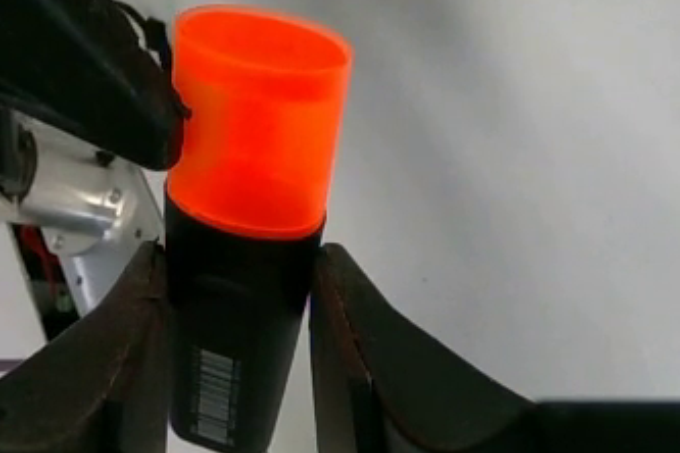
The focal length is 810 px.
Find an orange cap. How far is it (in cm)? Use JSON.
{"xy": [260, 78], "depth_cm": 11.2}
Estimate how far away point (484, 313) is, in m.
0.420
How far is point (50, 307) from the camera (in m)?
0.596
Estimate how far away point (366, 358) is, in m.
0.091
